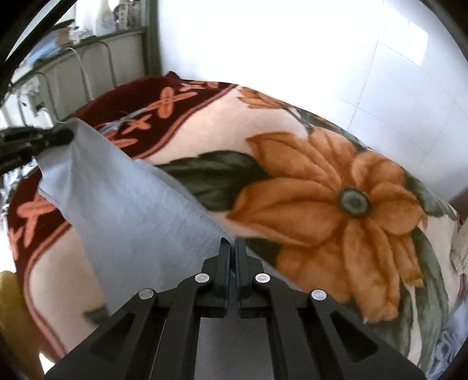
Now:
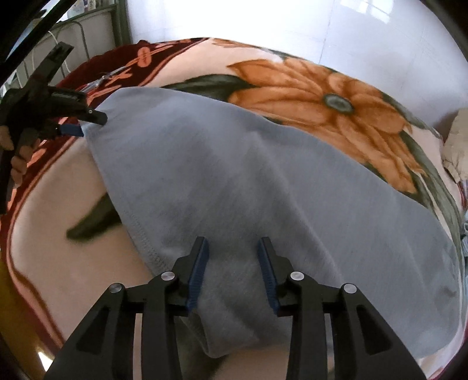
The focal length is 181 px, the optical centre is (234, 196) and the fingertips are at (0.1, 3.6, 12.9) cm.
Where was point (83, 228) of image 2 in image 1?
[99, 315]
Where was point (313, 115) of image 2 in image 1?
[320, 225]
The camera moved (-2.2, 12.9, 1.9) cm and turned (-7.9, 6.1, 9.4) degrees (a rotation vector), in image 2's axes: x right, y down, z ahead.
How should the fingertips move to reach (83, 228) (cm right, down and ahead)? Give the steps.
Same point in image 1: (99, 315)
Lens distortion: too large to triangulate
Estimated depth ≈ 12.0 cm
Right of the camera ≈ -13.9 cm
Down from the camera ≈ 3.0 cm
Offset = (right, down, depth) − fingertips = (-13.9, 3.0, 12.0) − (0.1, 3.6, 12.9) = (-14.0, -0.6, -0.9) cm
Between the fingers? no
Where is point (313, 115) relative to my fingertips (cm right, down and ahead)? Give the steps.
Same point in image 1: (320, 225)
Lens distortion: too large to triangulate
Estimated depth ≈ 26.9 cm
Right of the camera ≈ 13.8 cm
Down from the camera ≈ -14.0 cm
Offset = (right, down, depth) − fingertips = (13.8, -14.0, 26.9) − (0.1, 3.6, 12.9) = (13.7, -17.6, 14.0) cm
Between the fingers? no
